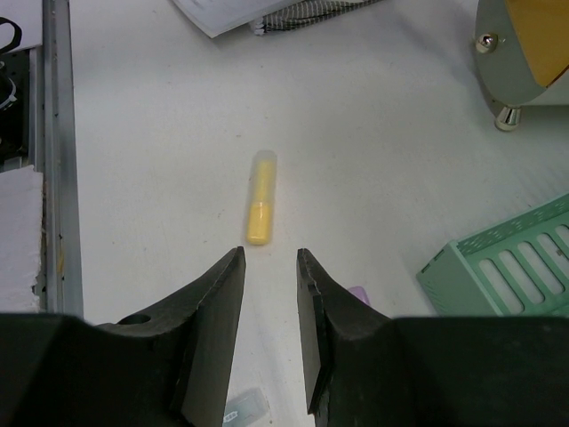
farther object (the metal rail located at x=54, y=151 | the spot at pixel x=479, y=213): metal rail located at x=54, y=151
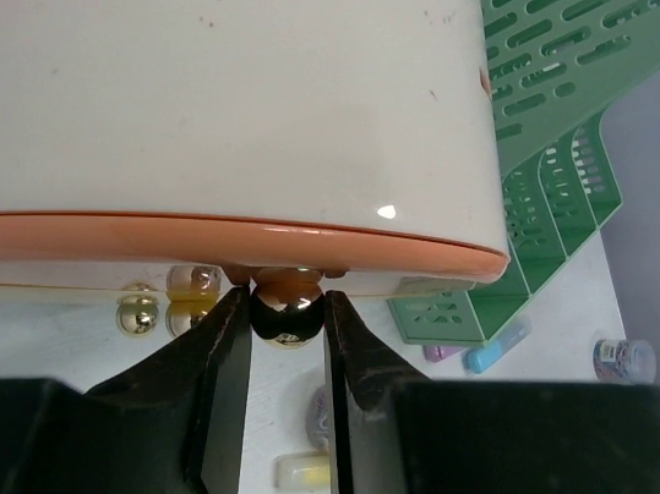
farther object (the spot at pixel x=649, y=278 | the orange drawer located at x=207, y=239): spot at pixel x=649, y=278
